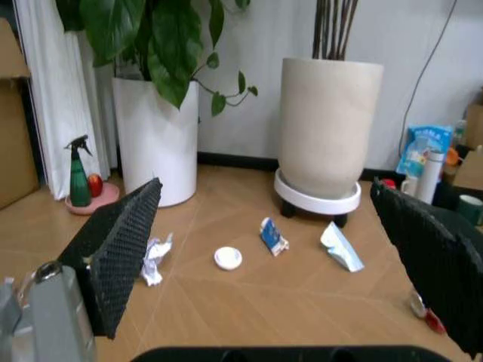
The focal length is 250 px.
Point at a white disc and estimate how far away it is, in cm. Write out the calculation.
Location: (227, 259)
Endpoints: (213, 258), (242, 258)
Apparent span = 242 - 213 = 29 px
Physical span ≈ 10.0 cm
Depth = focal length * physical span / apparent span = 250 * 10.0 / 29 = 86.2 cm
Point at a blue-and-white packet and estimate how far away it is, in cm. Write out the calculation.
Location: (272, 235)
Endpoints: (264, 242), (279, 231)
Apparent span = sqrt((279 - 264)^2 + (242 - 231)^2) = 19 px
Physical span ≈ 6.6 cm
Depth = focal length * physical span / apparent span = 250 * 6.6 / 19 = 86.8 cm
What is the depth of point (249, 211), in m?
1.15
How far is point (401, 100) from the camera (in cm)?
139.8
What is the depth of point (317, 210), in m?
1.04
